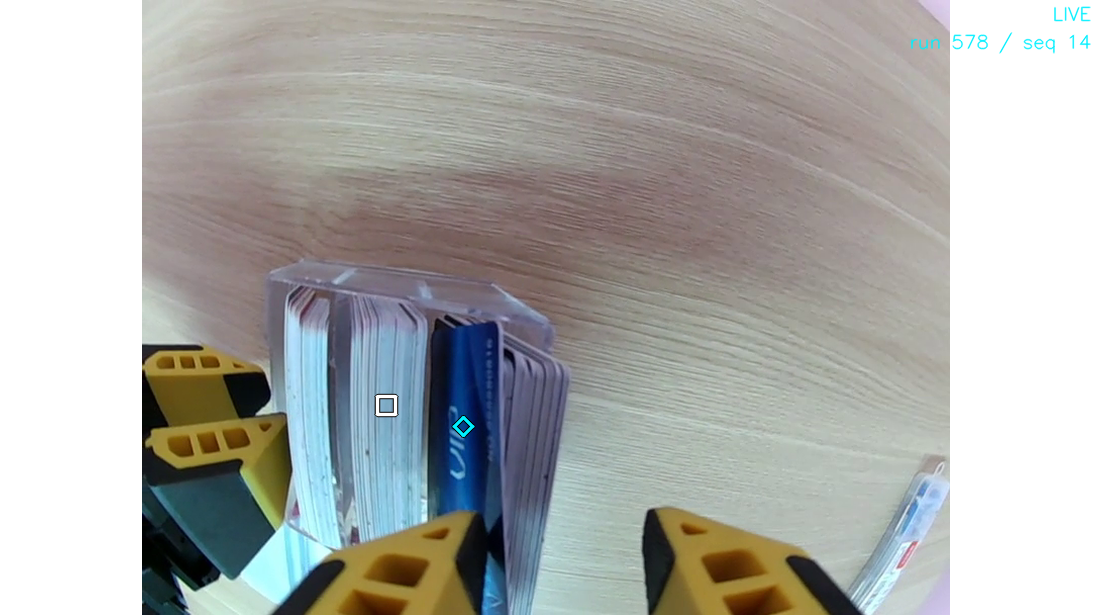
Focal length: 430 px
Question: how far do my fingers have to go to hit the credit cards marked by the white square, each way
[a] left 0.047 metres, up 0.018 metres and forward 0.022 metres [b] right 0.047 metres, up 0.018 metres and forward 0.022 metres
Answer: a

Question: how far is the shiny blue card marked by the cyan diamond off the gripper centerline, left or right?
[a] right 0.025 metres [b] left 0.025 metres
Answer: b

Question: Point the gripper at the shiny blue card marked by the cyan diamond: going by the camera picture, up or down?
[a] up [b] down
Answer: a

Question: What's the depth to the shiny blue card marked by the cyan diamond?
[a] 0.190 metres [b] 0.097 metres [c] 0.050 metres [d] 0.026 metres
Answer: b

